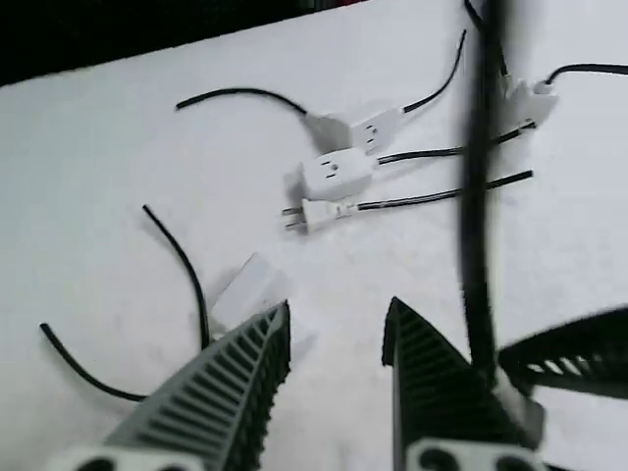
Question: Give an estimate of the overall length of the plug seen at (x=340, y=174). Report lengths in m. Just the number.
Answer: 0.052

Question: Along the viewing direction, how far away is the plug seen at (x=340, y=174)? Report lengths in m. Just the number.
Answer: 0.287

